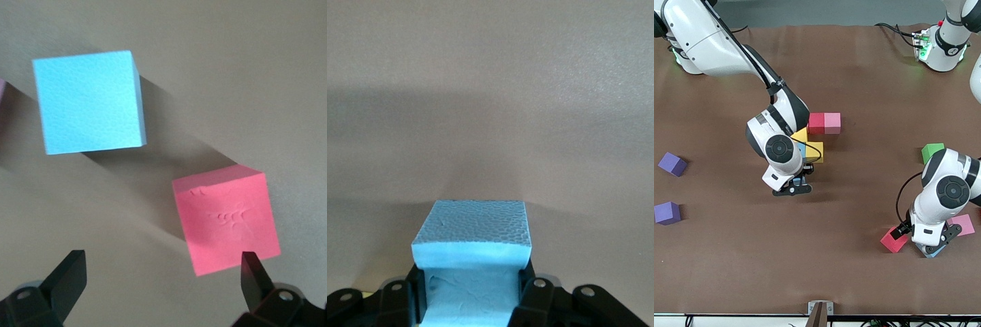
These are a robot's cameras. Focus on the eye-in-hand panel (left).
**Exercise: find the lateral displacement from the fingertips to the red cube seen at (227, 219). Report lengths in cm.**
right: 4.2 cm

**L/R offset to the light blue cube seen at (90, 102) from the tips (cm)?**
left: 4.5 cm

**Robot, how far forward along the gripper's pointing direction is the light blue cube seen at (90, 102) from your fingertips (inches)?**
0.3 in

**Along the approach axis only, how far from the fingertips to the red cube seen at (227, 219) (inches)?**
0.6 in

